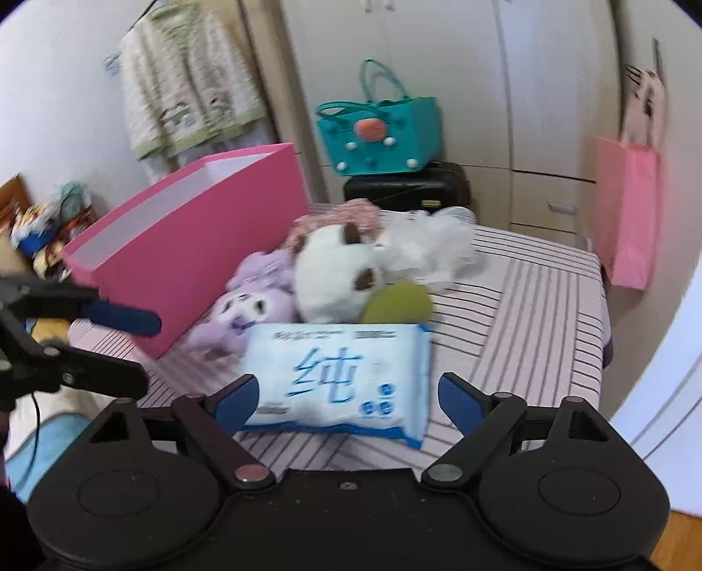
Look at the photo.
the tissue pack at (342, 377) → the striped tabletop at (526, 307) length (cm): 16
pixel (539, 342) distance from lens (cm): 21
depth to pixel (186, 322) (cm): 30
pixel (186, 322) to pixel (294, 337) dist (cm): 15
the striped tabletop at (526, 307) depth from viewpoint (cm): 24
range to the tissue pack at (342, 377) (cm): 19
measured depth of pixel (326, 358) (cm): 21
